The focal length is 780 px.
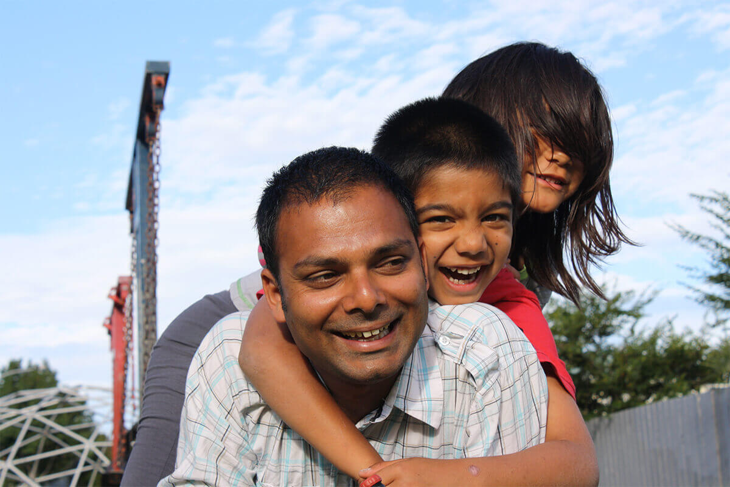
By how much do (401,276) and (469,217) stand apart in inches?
24.5

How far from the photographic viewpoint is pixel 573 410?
2.37m

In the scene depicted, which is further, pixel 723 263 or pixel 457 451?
pixel 723 263

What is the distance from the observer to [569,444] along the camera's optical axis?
2180mm

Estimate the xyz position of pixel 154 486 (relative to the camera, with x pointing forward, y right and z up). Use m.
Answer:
(2.98, -0.80, -0.93)

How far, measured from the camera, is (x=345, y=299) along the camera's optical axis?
204cm

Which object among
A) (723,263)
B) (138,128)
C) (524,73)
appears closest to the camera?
(524,73)

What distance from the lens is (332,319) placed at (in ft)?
6.81

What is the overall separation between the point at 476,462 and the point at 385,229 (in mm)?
644

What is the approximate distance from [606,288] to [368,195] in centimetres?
1206

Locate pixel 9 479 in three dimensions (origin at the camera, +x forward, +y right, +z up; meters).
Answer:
(24.33, -11.08, -7.34)

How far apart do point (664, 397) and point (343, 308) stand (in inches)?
482

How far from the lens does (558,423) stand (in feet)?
7.52

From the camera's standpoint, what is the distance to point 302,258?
2090 mm

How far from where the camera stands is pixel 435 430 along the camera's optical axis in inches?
89.9

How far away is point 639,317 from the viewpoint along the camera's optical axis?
44.4 ft

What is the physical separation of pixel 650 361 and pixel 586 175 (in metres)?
10.8

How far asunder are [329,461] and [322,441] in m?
0.08

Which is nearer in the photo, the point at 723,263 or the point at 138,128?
the point at 138,128

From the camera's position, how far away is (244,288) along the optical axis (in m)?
3.29

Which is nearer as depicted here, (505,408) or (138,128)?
(505,408)

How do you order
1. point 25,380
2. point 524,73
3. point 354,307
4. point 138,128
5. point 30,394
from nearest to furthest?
point 354,307, point 524,73, point 138,128, point 30,394, point 25,380

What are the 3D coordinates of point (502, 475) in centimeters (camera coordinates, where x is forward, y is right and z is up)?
(196, 34, -58)
